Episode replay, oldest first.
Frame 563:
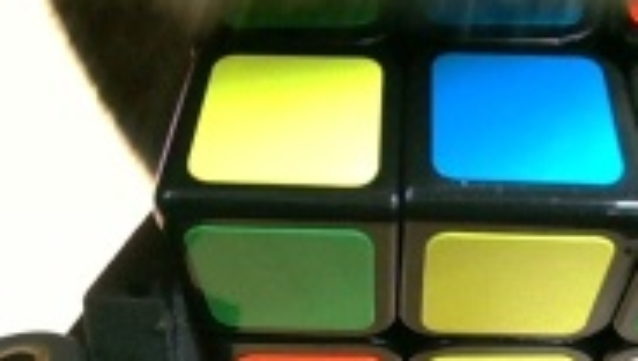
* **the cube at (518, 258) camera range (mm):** 67
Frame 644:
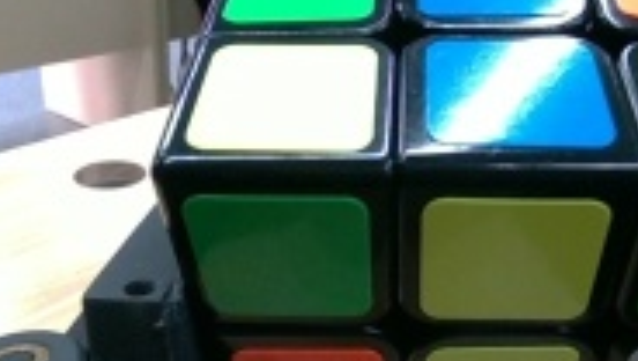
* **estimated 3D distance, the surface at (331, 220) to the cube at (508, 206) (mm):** 16
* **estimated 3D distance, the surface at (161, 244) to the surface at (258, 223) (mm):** 19
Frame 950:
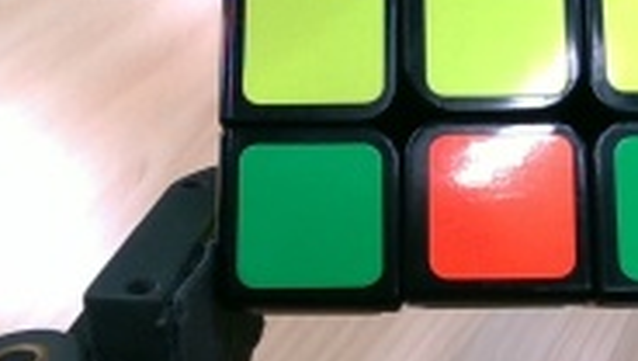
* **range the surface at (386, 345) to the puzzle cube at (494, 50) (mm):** 168
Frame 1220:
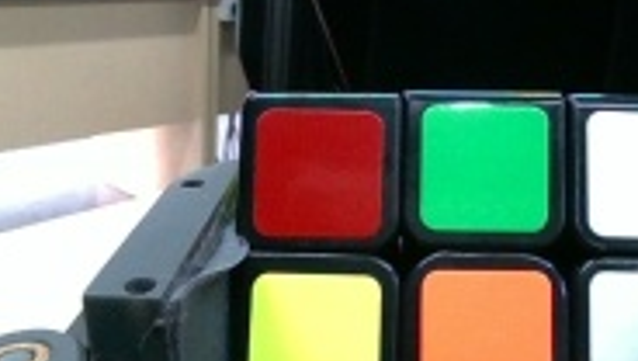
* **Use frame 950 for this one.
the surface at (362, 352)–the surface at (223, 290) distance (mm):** 161
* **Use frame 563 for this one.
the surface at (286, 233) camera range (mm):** 68
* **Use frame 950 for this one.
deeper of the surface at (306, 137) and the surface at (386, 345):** surface at (386, 345)
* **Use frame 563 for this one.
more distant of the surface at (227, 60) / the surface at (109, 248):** surface at (109, 248)
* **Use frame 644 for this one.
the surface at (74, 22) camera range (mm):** 1874
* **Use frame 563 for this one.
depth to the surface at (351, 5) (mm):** 74
